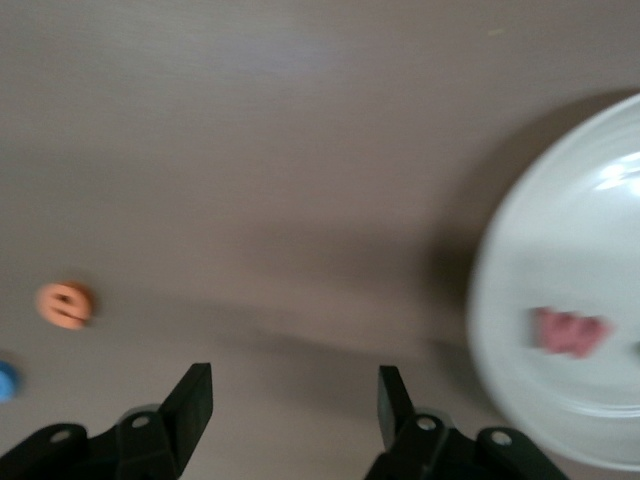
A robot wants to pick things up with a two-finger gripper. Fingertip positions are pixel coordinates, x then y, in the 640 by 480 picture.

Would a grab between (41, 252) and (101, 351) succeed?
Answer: Yes

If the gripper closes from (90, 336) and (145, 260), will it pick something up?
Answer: No

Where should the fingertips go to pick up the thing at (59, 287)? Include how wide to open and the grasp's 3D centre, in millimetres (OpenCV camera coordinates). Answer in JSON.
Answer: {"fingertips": [[46, 266], [99, 338]], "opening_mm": 50, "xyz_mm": [-144, 36, 221]}

